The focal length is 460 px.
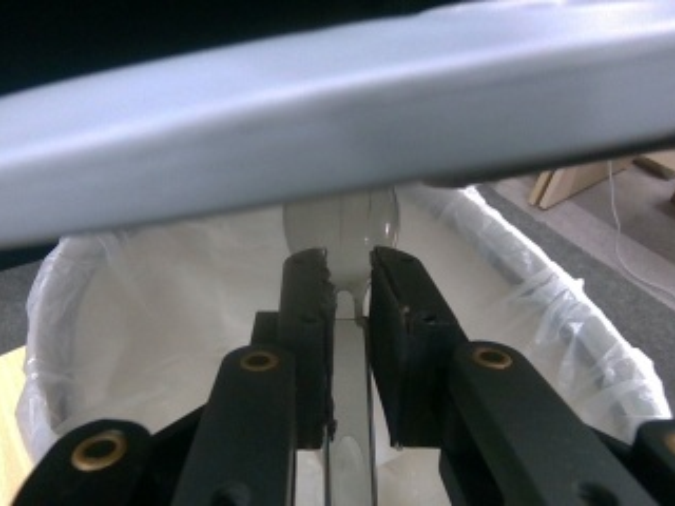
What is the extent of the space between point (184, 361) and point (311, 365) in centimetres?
20.1

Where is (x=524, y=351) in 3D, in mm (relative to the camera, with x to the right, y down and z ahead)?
(73, 38, 184)

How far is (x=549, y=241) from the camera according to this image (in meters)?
1.502

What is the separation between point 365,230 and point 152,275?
0.467 feet

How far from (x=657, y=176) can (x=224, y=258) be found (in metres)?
2.044

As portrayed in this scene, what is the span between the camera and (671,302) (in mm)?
1363

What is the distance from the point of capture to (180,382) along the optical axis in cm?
25.3

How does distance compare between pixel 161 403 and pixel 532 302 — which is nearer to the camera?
pixel 532 302

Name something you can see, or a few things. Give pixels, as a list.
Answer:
- raised lid [302,127]
- clear plastic spoon [344,239]

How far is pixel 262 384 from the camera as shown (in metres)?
0.062

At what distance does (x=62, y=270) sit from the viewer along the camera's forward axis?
165 mm

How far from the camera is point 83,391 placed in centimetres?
15.4

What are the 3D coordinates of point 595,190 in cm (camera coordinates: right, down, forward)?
(92.4, -22.4, 170.7)

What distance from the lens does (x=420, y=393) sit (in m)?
0.078

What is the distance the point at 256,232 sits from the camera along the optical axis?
229 mm

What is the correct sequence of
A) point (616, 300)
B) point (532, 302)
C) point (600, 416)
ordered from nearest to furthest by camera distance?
point (600, 416)
point (532, 302)
point (616, 300)

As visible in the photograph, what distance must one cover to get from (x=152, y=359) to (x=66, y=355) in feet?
0.271
